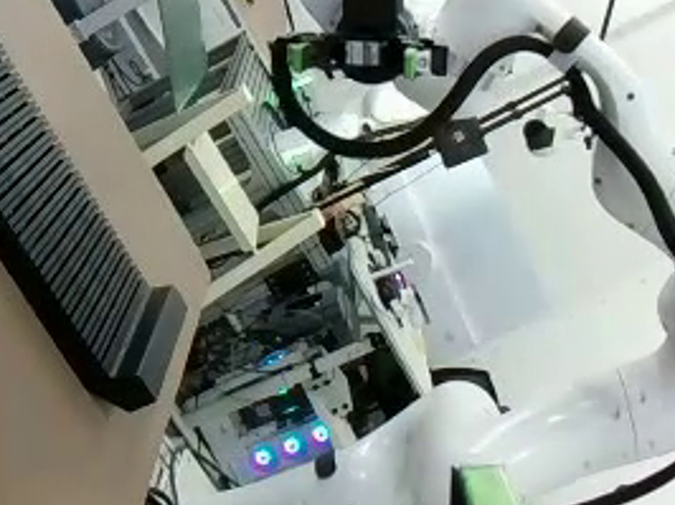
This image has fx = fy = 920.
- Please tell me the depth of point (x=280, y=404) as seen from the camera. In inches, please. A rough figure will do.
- 123in
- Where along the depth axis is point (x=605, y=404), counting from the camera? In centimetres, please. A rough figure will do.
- 96cm
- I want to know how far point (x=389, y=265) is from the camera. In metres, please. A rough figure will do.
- 2.83m
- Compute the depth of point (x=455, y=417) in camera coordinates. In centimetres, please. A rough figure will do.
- 101cm
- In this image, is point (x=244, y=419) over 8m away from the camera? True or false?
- false
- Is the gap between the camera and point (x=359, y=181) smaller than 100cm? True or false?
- false
